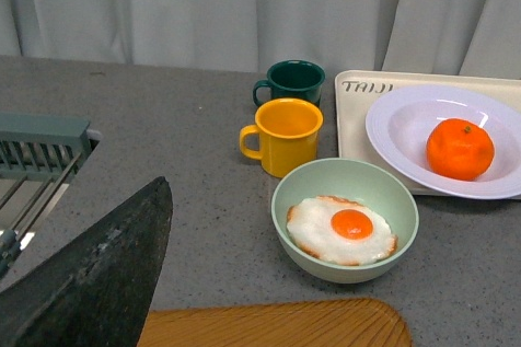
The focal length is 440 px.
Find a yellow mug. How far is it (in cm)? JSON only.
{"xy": [287, 124], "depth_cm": 53.1}
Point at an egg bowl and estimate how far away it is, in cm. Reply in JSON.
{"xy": [350, 178], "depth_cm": 46.2}
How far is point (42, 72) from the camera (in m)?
0.701
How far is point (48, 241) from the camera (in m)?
0.426
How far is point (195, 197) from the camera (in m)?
0.482
